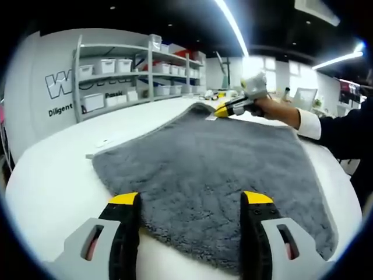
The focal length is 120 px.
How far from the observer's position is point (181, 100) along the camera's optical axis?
43.72 inches

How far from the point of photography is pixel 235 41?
320.5 cm

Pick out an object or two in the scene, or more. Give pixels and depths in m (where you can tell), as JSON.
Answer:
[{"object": "table", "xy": [52, 175]}, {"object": "towel", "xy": [216, 169], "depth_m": 0.154}]

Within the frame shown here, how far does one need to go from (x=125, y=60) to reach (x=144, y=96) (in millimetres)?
1221

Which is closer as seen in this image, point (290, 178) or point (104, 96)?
point (290, 178)

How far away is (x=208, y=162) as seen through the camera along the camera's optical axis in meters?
0.170

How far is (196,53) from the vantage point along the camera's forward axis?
3974mm

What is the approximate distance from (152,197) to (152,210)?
0.017 metres

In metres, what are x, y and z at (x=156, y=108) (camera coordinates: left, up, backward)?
(0.189, 0.183, -0.684)

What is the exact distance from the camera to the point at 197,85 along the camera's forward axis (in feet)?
14.179

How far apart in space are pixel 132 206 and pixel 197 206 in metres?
0.059

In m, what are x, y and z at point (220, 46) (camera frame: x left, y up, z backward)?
(-1.253, 3.760, -3.849)

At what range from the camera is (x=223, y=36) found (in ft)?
9.777

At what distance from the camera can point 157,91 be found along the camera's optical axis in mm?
2886

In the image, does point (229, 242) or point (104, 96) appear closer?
point (229, 242)

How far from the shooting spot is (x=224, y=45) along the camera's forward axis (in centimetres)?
366.9

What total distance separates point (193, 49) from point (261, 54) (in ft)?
9.724

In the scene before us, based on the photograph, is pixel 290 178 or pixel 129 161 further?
pixel 129 161
